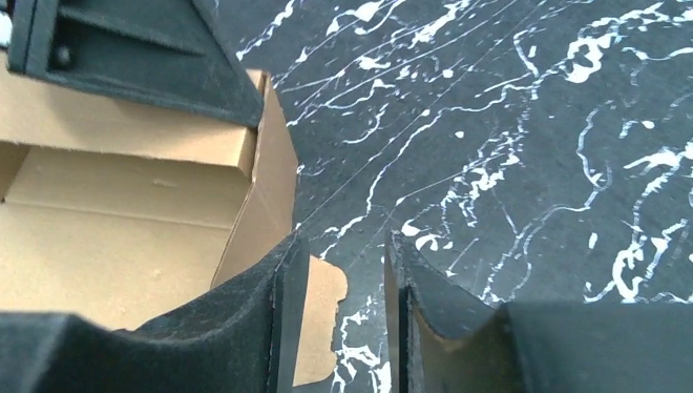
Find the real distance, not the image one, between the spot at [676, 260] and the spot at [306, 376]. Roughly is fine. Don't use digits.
Two hundred twenty-one millimetres.

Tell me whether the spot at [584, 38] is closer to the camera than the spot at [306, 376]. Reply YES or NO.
NO.

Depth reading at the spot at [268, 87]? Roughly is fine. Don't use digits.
Two hundred six millimetres.

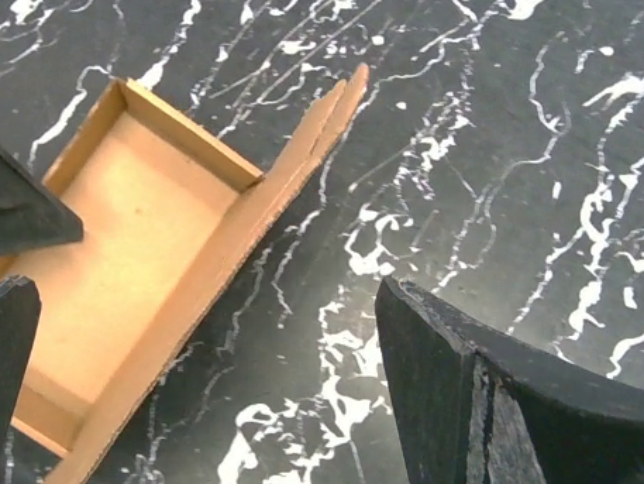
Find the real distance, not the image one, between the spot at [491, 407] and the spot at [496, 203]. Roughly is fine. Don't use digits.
Two hundred ninety-seven millimetres.

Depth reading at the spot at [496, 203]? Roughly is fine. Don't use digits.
Three hundred seventy-two millimetres.

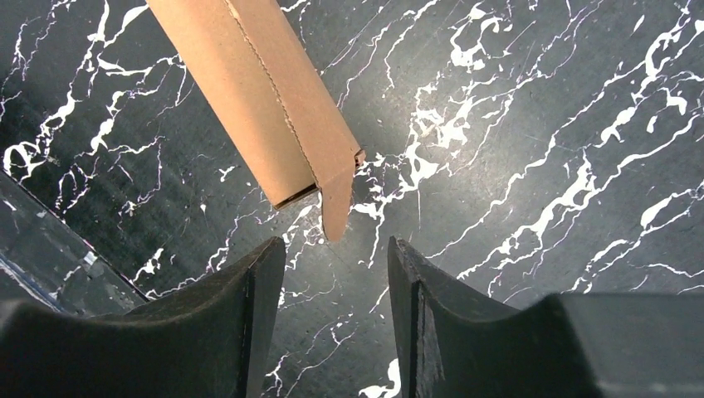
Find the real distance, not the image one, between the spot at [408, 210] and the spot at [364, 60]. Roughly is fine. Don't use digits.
One hundred fifteen millimetres.

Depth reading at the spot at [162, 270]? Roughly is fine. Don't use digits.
Three hundred millimetres.

